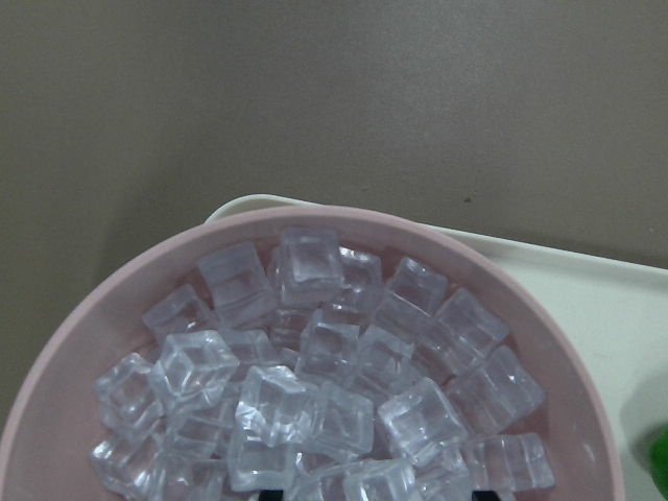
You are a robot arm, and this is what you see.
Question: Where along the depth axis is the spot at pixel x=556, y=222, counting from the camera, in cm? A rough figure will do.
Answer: 26

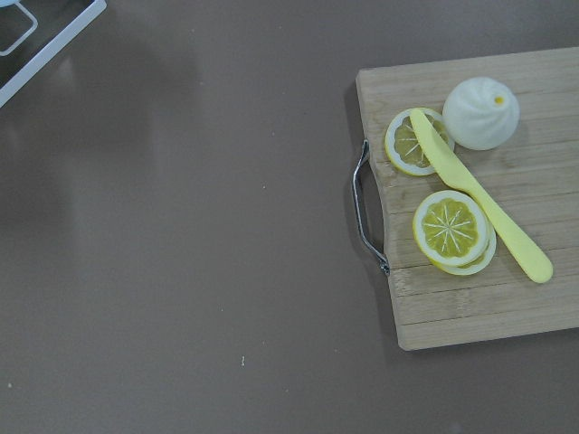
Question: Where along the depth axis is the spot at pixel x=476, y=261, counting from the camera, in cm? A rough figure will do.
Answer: 33

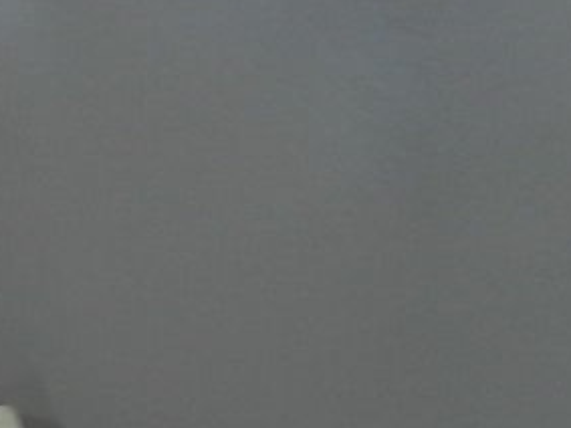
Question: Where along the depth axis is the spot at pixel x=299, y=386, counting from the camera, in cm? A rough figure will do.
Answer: 35

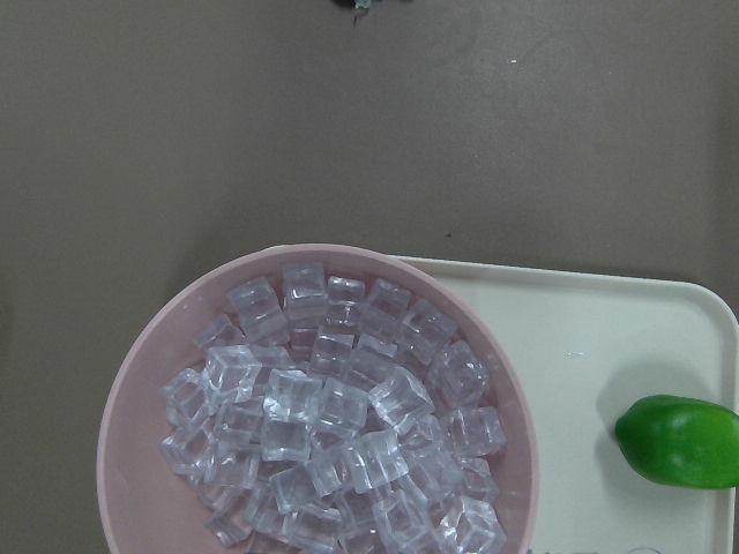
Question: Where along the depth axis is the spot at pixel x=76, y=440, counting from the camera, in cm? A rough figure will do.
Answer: 35

